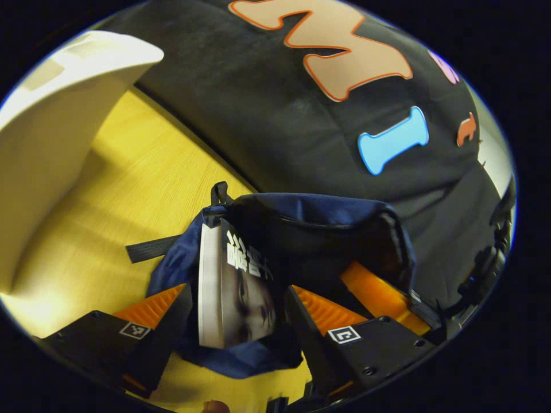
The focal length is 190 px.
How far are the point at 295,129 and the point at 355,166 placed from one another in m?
0.126

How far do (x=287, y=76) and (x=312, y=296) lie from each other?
1.109 feet

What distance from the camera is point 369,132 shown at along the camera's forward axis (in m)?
0.255

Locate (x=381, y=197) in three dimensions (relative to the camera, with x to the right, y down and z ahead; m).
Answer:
(0.214, -0.020, 0.322)

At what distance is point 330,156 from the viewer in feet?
0.976

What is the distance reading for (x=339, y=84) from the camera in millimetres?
214

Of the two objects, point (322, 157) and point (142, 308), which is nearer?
point (142, 308)

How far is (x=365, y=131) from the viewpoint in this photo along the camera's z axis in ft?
0.843

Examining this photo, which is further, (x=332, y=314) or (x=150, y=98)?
(x=150, y=98)

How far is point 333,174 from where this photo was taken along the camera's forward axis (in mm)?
315

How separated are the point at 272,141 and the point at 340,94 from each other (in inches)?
6.08

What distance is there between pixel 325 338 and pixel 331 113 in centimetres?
31.6

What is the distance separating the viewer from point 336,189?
328 millimetres

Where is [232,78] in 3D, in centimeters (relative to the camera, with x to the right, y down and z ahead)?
(-6.3, -26.2, 24.8)

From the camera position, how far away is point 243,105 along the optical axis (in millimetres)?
272

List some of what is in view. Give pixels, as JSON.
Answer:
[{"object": "dark printed cover", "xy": [231, 287]}]

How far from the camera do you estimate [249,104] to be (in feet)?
0.884
